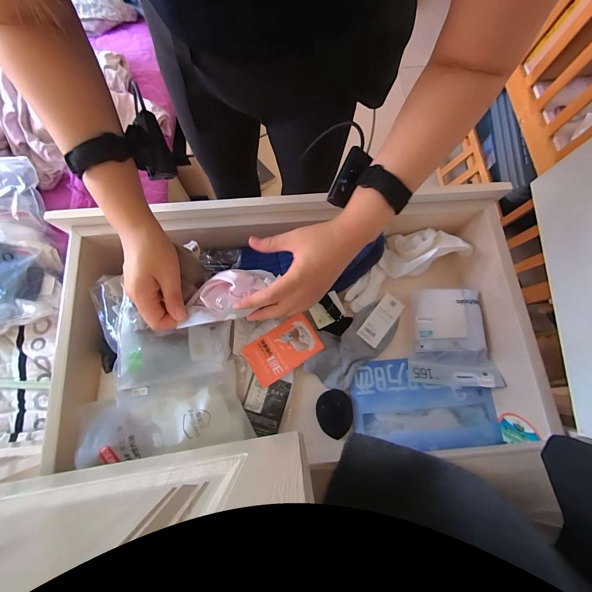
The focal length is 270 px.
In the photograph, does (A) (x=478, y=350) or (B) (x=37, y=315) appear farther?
(B) (x=37, y=315)

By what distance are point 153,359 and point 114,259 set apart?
19.8 centimetres

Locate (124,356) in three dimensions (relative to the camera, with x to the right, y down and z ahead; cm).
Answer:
(-24.7, 8.7, 38.4)

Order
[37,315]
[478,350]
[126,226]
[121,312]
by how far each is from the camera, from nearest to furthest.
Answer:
1. [126,226]
2. [121,312]
3. [478,350]
4. [37,315]

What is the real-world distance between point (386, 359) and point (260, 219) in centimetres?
33.1

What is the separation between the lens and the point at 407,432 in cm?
44.3

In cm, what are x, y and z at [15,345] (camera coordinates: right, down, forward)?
(-66.4, 11.7, 63.1)

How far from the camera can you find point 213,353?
43.5 centimetres

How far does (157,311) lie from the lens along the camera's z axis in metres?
0.303

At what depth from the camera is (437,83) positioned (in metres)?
0.261

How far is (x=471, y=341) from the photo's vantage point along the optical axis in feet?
1.485

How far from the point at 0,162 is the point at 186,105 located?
18.27 inches

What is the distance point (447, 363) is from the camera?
457 mm

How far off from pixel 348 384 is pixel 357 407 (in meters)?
0.040

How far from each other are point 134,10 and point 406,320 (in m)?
1.236

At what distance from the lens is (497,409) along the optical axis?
44.8 cm

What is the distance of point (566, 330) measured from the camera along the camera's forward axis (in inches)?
13.74

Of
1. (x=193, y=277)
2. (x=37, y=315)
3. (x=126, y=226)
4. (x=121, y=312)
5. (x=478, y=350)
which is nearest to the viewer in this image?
(x=126, y=226)

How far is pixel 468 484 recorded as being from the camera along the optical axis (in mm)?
277

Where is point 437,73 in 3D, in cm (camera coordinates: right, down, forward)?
(13.8, -21.8, 26.2)

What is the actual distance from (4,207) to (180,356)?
564mm

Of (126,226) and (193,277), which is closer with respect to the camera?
(126,226)

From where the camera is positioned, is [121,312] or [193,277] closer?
[193,277]
